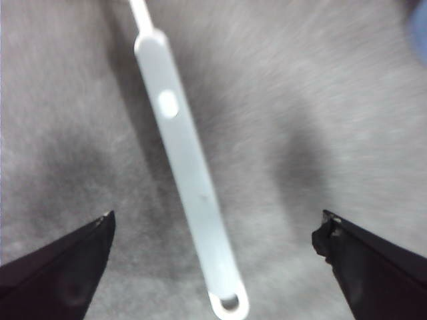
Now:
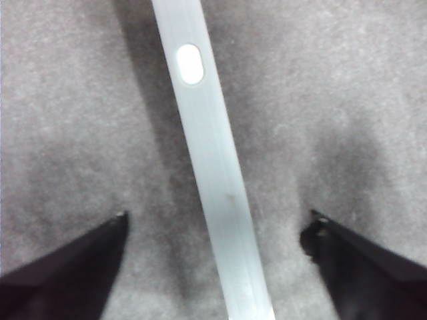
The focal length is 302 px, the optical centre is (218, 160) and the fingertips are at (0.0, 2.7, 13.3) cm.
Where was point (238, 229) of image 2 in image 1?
[212, 222]
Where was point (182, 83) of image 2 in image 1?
[163, 118]
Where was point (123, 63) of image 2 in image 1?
[117, 104]
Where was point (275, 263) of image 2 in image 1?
[242, 248]
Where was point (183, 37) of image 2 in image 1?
[162, 85]
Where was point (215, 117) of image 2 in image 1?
[189, 140]
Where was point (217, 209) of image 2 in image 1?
[194, 207]
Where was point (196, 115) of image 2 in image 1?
[175, 140]
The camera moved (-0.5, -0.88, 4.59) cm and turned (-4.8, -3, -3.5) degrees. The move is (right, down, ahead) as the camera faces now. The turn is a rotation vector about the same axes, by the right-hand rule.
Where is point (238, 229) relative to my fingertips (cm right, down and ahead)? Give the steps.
Match in image 1: (212, 222)
Lens distortion: small
Corrected for the turn = (212, 222) rotated by (4.8, 3, 3.5) degrees = (225, 196)
Disparity in y = 196 − 229 = -33 px
Pixels from centre = 196 − 160 = 36 px
Depth = (focal length × move down − pixels from centre × move ahead) / disparity = (302 × (-0.88) − 36 × 4.59) / (-33) = (-265.76 − 165.24) / (-33) = -431 / (-33) = 13.1 cm
Right of the camera = (x − centre x) × depth / focal length = (238 − 218) × 13.1 / 302 = 0.9 cm
Down from the camera = (y − centre y) × depth / focal length = (229 − 160) × 13.1 / 302 = 3.0 cm
From the fingertips = (right, down, depth) − fingertips = (0.9, 3.0, 13.1) − (0.0, 2.7, 13.3) = (0.9, 0.3, -0.2) cm
Would the fingertips close on that exact spot? yes
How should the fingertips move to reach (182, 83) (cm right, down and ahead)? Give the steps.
Match in image 1: (163, 118)
Lens distortion: small
Corrected for the turn = (163, 118) rotated by (4.8, 3, 3.5) degrees = (182, 89)
Disparity in y = 89 − 83 = 6 px, too small to triangulate
Depth by eye ≈ 12.3 cm
Right of the camera = (x − centre x) × depth / focal length = (182 − 218) × 12.3 / 302 = -1.5 cm
Down from the camera = (y − centre y) × depth / focal length = (83 − 160) × 12.3 / 302 = -3.1 cm
From the fingertips = (right, down, depth) − fingertips = (-1.5, -3.1, 12.3) − (0.0, 2.7, 13.3) = (-1.5, -5.8, -1.0) cm
Would the fingertips close on that exact spot? no
